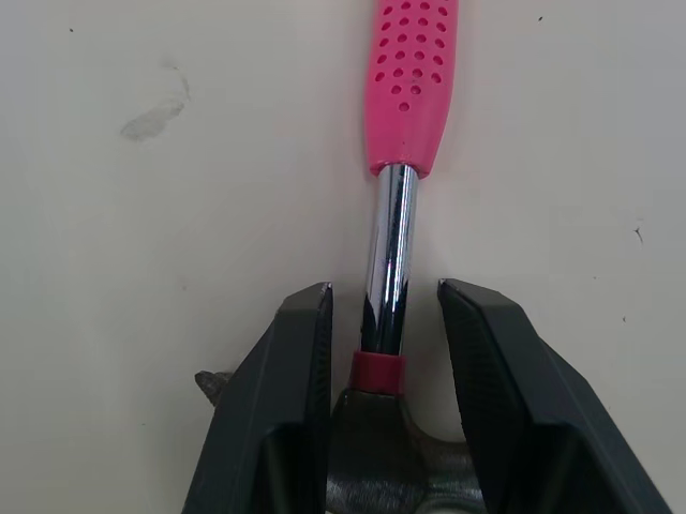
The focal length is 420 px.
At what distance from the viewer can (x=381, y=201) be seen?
3.82 inches

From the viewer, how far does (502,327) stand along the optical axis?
70 mm

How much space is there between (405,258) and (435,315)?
1.7cm

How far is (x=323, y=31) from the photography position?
11.8 cm

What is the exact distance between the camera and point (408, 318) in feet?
0.331

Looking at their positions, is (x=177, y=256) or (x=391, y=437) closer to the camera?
(x=391, y=437)

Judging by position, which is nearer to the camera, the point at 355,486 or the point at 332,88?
the point at 355,486

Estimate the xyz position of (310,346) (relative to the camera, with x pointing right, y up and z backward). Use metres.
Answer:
(-0.005, -0.014, -0.068)

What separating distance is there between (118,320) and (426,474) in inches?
3.05

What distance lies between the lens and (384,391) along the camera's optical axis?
0.088 m

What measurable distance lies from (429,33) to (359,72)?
0.021 metres

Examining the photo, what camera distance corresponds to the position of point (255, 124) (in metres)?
0.113

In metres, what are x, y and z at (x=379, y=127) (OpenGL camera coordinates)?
(0.009, 0.031, -0.098)

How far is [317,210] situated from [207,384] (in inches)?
1.91

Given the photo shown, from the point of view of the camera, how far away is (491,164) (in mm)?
107

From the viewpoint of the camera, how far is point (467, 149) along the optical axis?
0.356 feet

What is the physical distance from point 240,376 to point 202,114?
0.079 metres

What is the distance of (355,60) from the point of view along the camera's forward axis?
0.116m

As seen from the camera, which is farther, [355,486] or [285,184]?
[285,184]

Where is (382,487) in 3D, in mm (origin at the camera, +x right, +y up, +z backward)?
(8, -44, -81)

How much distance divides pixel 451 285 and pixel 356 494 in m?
0.045
